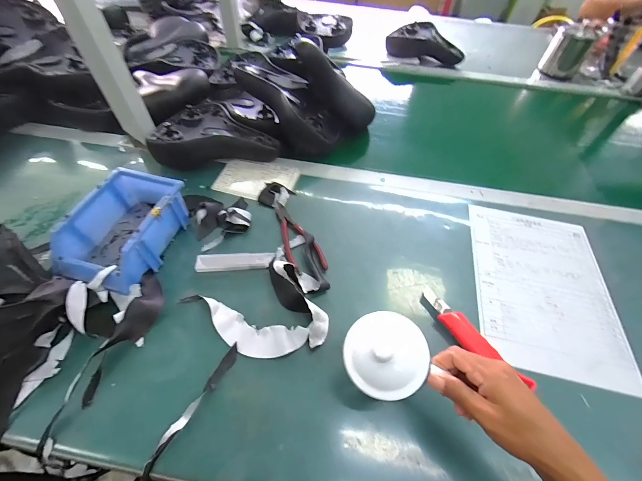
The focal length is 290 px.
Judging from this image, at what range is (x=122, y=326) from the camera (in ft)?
1.230

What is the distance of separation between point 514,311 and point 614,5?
147.0 centimetres

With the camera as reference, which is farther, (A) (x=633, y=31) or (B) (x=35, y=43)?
(A) (x=633, y=31)

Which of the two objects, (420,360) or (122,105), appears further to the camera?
(122,105)

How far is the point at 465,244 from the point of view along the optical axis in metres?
0.499

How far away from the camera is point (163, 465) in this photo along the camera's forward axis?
0.990 ft

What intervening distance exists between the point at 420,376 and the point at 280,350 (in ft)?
0.592

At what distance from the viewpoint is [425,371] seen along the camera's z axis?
28.1 centimetres

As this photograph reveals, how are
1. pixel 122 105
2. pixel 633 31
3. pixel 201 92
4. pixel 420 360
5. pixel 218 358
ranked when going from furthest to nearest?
pixel 633 31
pixel 201 92
pixel 122 105
pixel 218 358
pixel 420 360

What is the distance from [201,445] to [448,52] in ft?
3.826

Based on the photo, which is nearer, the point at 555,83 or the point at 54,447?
the point at 54,447

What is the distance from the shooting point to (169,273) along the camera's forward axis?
0.444 meters

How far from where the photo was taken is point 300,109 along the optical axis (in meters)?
0.616

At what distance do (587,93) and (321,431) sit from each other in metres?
1.324

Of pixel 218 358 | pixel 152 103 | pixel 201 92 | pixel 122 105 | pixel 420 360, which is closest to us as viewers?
pixel 420 360

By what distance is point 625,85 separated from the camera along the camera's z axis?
898 millimetres

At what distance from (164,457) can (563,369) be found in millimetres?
507

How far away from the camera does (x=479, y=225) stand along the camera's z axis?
1.763ft

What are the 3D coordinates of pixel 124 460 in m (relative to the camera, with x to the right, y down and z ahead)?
(-0.219, 0.244, 0.320)

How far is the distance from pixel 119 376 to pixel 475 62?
4.321ft

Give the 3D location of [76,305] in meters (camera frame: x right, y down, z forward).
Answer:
(-0.316, 0.083, 0.372)

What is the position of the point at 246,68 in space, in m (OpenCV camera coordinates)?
(-0.156, -0.360, 0.604)

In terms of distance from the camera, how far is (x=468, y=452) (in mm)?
347
